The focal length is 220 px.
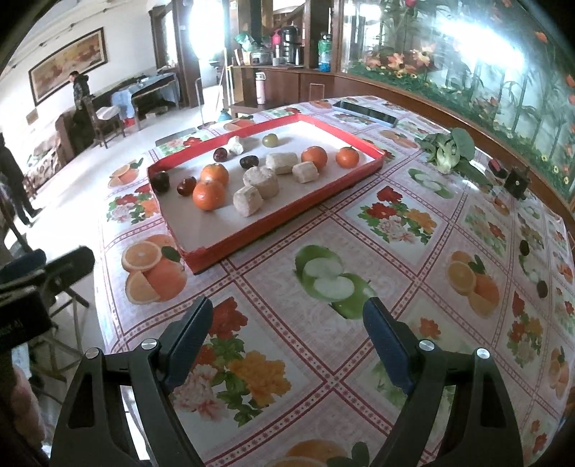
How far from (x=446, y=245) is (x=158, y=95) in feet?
14.433

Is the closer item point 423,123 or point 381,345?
point 381,345

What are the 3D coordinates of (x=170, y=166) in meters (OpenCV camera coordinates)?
(-0.175, -0.111, 0.291)

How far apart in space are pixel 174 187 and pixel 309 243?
198 mm

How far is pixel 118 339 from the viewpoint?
0.136 metres

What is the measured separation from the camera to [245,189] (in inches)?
8.78

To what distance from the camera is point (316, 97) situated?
1327mm

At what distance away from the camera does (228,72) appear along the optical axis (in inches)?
64.45

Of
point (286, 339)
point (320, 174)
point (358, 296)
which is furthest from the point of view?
point (320, 174)

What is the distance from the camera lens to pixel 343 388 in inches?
5.04

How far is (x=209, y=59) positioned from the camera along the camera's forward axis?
3042 millimetres

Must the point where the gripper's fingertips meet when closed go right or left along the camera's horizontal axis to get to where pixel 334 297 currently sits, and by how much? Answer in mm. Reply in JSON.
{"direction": "right", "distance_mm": 39}

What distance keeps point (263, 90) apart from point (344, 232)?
152.0 centimetres

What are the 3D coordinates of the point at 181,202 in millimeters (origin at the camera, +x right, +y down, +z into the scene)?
(-129, -46, 249)

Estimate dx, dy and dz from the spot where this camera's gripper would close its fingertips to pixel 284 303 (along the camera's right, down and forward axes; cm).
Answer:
(-0.2, 1.5, 4.5)

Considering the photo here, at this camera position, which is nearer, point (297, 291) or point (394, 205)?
point (297, 291)

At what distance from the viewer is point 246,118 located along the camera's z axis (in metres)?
0.413

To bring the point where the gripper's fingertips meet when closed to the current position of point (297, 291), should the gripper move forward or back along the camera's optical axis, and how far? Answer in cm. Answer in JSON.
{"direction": "forward", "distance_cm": 5.3}

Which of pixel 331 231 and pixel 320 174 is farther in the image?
pixel 320 174

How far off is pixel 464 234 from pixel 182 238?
0.344 meters

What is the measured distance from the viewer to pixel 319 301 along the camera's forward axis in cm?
17.5

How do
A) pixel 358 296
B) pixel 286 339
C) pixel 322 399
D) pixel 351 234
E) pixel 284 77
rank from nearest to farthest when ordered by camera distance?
pixel 322 399
pixel 286 339
pixel 358 296
pixel 351 234
pixel 284 77

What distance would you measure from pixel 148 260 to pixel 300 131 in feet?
1.102

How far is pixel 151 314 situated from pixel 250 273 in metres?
0.097

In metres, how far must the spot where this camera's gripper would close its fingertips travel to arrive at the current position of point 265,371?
0.060

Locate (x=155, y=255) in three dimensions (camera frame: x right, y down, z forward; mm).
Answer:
(-134, 16, 198)

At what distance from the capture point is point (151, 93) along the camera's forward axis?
2598mm
